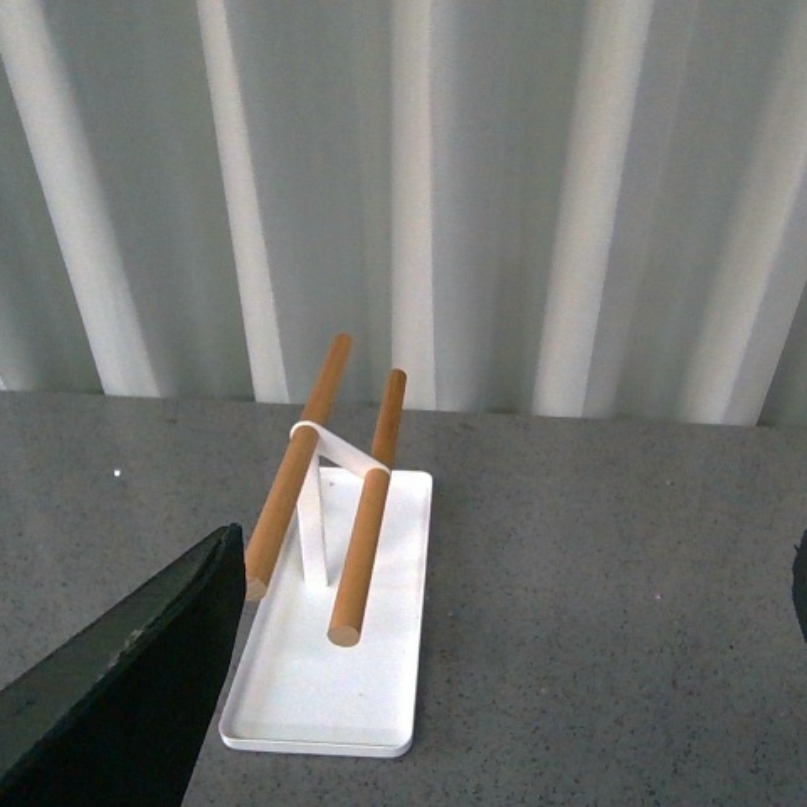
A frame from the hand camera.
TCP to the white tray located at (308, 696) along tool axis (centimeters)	18.3
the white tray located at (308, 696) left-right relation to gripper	left
